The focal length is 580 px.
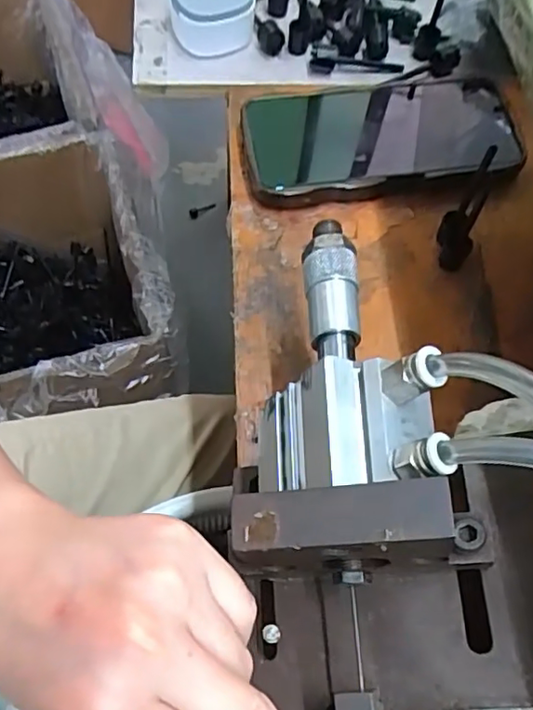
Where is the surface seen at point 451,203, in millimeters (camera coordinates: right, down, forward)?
(108, -84, 379)

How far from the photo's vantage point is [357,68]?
0.44m

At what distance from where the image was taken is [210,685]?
0.14 meters

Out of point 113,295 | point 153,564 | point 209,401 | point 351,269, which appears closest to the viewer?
point 153,564

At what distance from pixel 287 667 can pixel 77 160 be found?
2.335ft

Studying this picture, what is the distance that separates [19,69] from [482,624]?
1049 millimetres

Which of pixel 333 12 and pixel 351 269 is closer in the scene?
pixel 351 269

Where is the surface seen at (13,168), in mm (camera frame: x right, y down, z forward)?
(-321, -221, 761)

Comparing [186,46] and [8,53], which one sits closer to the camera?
[186,46]

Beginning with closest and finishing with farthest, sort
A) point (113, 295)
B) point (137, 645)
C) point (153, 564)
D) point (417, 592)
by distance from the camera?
point (137, 645) < point (153, 564) < point (417, 592) < point (113, 295)

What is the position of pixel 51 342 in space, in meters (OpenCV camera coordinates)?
(-0.290, -0.008, 0.769)

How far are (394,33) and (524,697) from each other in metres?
0.43

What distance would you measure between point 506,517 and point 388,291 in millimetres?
156

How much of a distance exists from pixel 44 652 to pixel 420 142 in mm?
497

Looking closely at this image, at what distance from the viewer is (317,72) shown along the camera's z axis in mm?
437

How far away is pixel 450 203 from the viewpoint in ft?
1.25

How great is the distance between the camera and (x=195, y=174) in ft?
4.49

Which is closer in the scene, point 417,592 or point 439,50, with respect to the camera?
point 417,592

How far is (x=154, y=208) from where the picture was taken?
32.86 inches

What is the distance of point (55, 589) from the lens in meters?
0.15

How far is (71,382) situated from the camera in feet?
1.98

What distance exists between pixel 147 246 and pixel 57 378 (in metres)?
0.19

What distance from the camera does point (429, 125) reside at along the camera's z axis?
513mm
